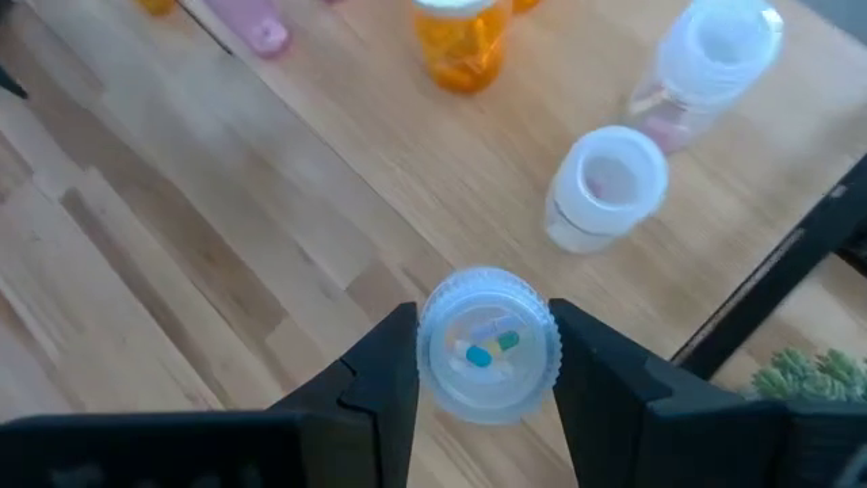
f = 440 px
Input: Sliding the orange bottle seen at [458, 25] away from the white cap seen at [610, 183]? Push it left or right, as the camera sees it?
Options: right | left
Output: left
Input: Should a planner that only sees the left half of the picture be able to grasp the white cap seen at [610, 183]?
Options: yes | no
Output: no
